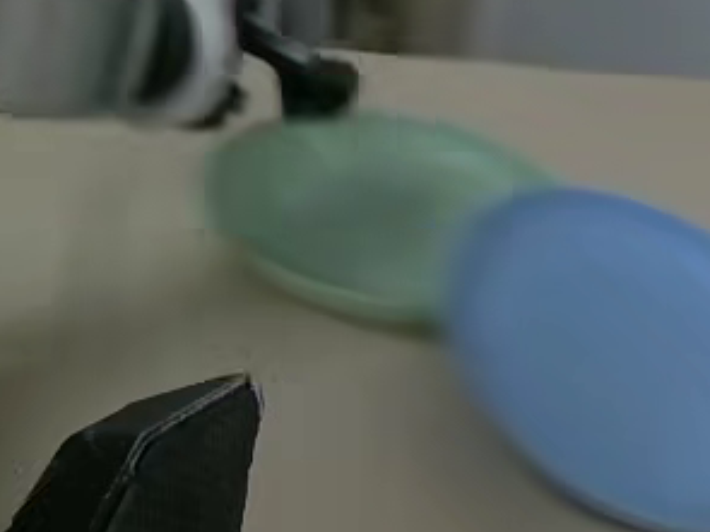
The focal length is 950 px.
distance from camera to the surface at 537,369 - 39.8 cm
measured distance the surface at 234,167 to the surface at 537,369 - 19.2 cm
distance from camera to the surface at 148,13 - 33.9 cm
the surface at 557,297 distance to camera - 43.6 cm
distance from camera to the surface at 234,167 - 49.6 cm
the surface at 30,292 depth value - 41.4 cm
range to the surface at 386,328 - 42.6 cm
